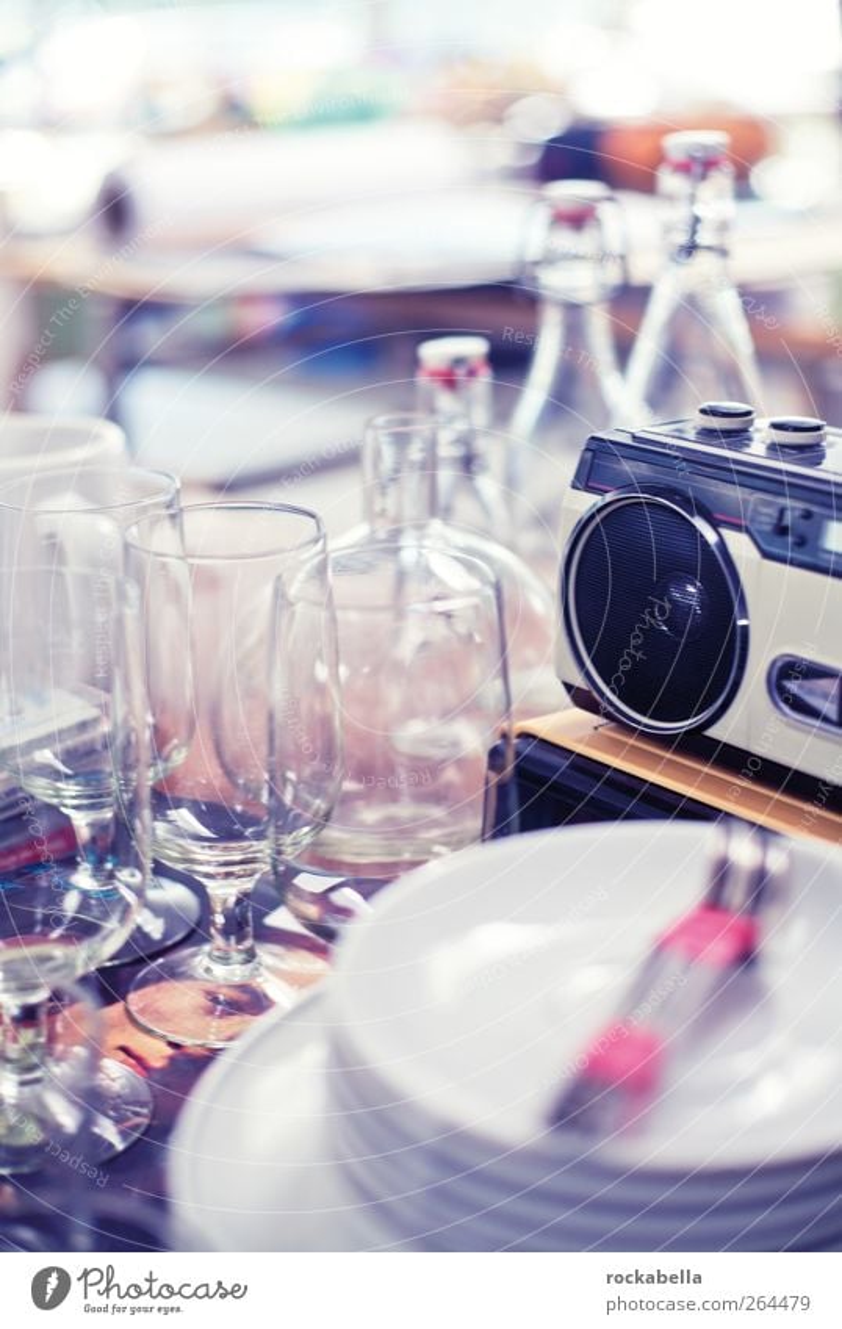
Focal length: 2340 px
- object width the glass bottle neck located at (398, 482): 0.030 m.
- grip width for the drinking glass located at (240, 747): 0.061 m.
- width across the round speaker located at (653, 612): 0.086 m.
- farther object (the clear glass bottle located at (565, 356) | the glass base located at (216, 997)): The clear glass bottle.
